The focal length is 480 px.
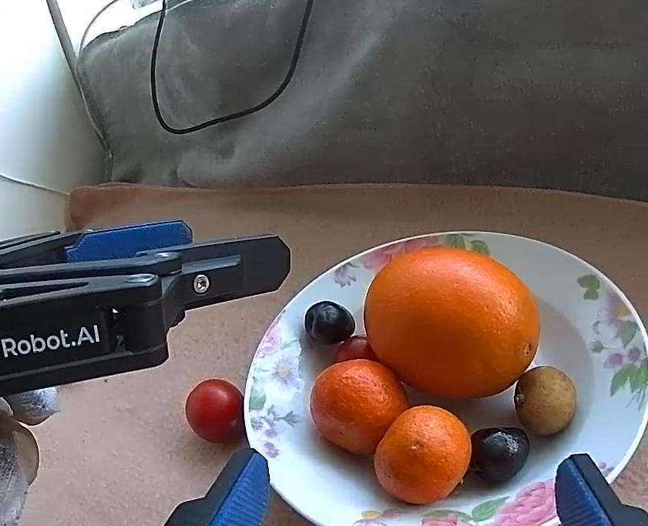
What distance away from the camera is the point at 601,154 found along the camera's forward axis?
0.256m

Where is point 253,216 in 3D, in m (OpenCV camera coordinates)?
(-0.061, -0.041, 0.405)

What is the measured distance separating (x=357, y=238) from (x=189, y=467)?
0.620 feet

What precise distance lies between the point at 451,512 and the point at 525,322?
0.077 metres

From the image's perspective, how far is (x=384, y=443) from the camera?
0.159 meters

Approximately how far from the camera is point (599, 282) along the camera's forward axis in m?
0.198

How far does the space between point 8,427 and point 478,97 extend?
28.6cm

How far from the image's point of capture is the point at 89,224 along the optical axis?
515 millimetres

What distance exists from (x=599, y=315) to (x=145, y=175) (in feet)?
1.574

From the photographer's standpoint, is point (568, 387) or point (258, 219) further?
point (258, 219)

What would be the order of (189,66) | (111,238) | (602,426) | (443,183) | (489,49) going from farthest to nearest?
(189,66)
(443,183)
(489,49)
(111,238)
(602,426)

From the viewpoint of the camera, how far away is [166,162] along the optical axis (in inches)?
19.54

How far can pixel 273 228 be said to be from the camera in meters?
0.379

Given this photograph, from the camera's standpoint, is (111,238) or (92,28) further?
(92,28)

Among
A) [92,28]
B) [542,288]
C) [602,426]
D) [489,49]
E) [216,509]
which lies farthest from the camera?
[92,28]

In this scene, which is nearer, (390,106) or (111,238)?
(111,238)

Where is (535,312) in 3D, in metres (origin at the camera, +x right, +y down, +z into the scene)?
(0.084, 0.018, 0.175)

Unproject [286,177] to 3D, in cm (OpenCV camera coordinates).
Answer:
(-3.2, -7.0, 38.8)

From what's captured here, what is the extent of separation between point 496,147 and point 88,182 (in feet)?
1.573

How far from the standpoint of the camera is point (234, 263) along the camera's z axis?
141mm

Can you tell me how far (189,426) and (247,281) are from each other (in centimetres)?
13.2

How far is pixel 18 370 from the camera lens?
0.084 meters

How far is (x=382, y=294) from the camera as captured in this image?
0.194 metres
